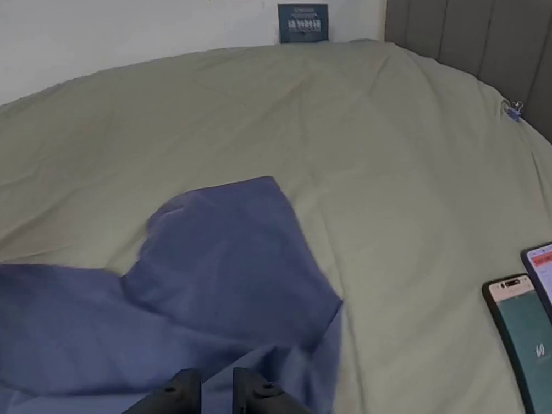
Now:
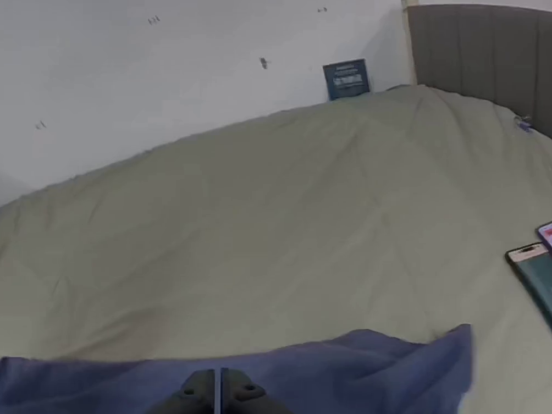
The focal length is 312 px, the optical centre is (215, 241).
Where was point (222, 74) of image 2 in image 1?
[156, 1]
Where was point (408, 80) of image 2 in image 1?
[376, 35]
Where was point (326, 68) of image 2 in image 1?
[281, 7]
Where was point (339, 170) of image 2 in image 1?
[272, 126]
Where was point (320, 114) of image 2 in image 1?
[264, 55]
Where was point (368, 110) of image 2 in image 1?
[323, 59]
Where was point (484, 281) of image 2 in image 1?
[452, 325]
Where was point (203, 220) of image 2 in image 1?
[84, 180]
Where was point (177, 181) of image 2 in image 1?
[74, 125]
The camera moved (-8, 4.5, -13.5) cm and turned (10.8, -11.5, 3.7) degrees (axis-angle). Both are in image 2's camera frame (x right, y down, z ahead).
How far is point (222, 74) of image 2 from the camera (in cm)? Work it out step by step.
Match in image 1: (156, 1)
Lens distortion: too large to triangulate
Estimated depth ~ 107.8 cm
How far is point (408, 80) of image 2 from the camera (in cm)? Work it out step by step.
Match in image 1: (376, 35)
Lens distortion: too large to triangulate
Estimated depth ~ 101.4 cm
